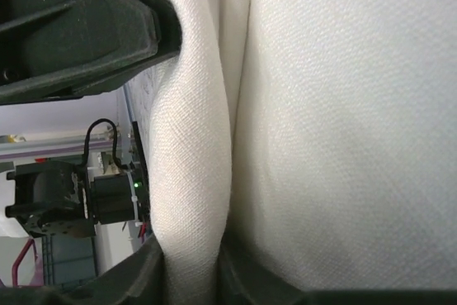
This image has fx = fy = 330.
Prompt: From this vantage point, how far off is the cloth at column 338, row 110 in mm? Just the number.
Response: 75

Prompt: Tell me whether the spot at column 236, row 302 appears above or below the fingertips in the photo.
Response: below

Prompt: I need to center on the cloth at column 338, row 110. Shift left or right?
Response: right

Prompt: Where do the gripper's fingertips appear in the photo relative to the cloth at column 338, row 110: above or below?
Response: below

